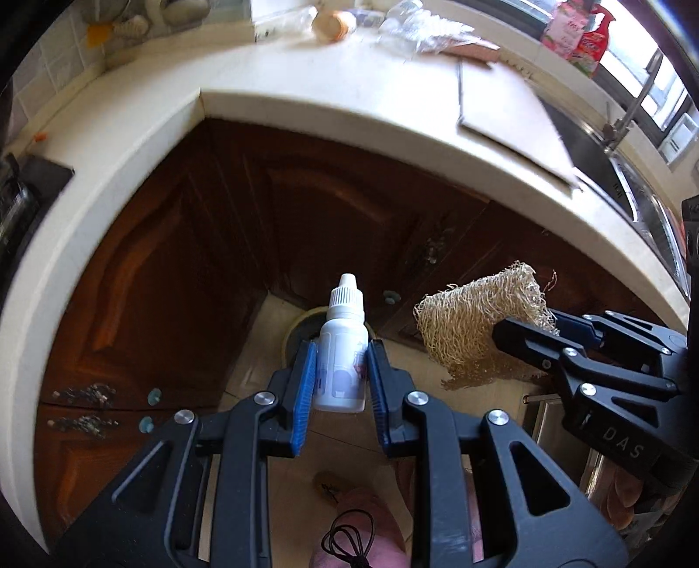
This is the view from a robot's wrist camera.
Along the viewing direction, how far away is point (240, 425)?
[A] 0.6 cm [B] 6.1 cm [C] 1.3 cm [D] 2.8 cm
B
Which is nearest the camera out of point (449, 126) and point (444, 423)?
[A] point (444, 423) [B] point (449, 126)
A
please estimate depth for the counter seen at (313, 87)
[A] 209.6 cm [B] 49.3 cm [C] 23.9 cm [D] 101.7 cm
C
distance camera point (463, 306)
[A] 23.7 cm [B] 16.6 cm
B
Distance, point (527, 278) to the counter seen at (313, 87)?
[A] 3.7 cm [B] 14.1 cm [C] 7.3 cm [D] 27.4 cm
D
